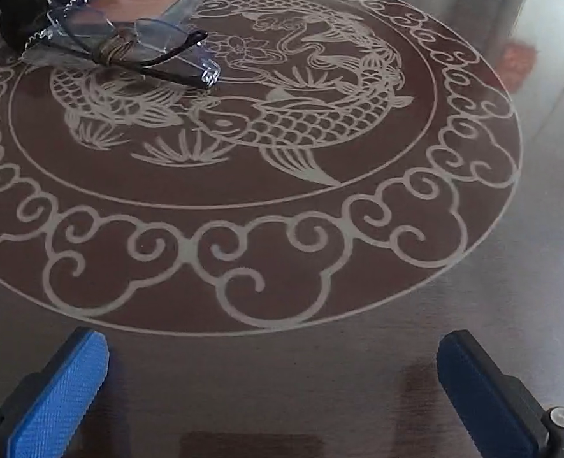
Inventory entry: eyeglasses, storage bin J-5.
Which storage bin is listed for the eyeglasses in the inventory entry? The eyeglasses are listed in storage bin J-5.
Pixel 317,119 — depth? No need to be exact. 23 cm
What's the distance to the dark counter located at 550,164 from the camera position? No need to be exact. 23 cm
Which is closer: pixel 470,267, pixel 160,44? pixel 470,267
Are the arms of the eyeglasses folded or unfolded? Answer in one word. Folded
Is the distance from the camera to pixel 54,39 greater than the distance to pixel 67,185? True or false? true
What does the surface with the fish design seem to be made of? It seems to be made of dark, polished wood.
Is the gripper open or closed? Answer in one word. Open
